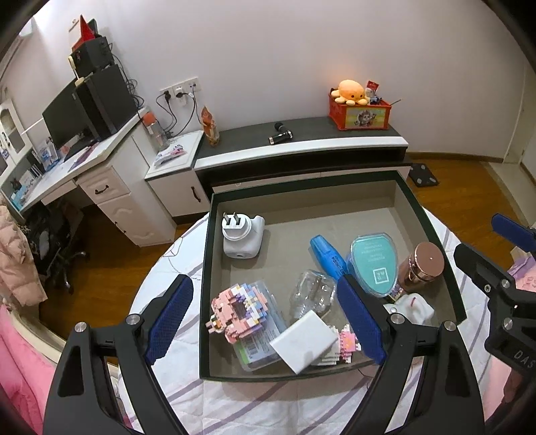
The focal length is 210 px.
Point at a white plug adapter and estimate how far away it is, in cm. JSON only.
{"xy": [241, 234], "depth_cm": 24.1}
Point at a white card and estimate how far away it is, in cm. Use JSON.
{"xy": [303, 341], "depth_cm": 15.1}
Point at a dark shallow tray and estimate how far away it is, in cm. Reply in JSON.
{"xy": [205, 284], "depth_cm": 20.4}
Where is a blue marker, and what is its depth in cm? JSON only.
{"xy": [328, 256], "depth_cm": 23.4}
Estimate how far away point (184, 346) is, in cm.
20.7
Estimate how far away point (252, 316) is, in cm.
17.2
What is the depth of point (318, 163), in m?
0.999
